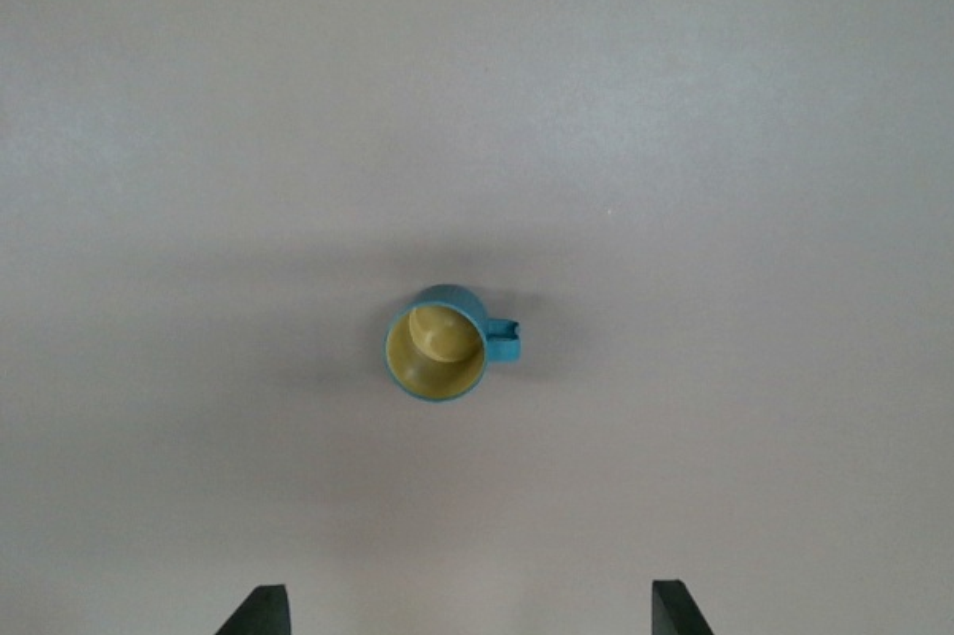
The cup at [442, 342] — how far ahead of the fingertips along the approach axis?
41.3 centimeters forward.
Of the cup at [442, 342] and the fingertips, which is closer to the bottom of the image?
The fingertips are closer to the bottom edge than the cup at [442, 342].
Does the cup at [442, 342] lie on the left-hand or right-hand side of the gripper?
Hmm, left.
